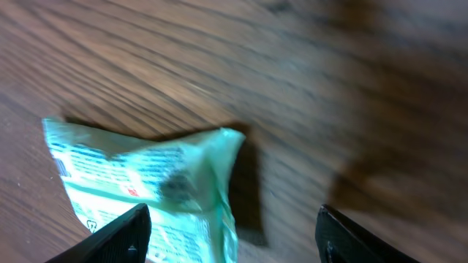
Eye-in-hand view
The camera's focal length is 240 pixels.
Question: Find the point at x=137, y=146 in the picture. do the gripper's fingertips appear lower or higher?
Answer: Lower.

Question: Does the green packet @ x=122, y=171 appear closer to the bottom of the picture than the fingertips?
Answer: No.

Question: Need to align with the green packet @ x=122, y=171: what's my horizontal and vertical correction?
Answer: Left 52 millimetres, up 7 millimetres.

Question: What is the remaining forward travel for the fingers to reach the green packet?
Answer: Approximately 22 millimetres.

